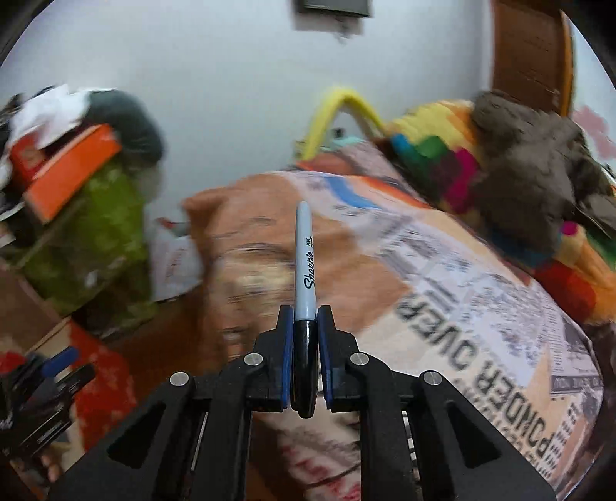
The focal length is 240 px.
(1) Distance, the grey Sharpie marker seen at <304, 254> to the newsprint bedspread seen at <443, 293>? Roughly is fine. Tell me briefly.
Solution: Close to 253 millimetres.
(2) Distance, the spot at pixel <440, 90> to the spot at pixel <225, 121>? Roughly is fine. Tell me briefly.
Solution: Close to 1681 millimetres.
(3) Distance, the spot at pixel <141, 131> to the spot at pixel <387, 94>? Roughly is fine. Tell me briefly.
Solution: Close to 1360 millimetres.
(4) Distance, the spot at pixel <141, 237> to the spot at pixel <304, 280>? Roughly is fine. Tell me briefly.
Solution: Close to 653 millimetres.
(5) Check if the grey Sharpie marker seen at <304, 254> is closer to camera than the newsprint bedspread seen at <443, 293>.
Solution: yes
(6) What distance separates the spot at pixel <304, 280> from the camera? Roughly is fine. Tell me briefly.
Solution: That's 131 millimetres.
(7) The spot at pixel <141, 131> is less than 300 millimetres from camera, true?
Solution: no
